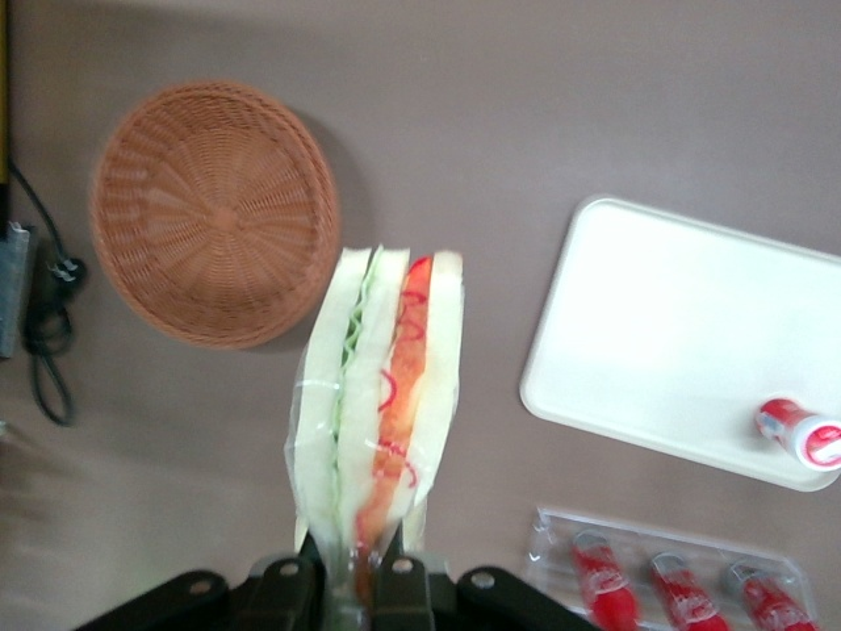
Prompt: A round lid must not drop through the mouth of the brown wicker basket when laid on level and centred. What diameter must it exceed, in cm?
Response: 27.1 centimeters.

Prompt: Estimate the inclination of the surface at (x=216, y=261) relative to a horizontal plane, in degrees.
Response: 0 deg.

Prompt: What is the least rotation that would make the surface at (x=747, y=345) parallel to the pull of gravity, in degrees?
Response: 90 deg.

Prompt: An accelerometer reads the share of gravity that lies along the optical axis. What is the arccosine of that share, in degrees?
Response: 10 deg.

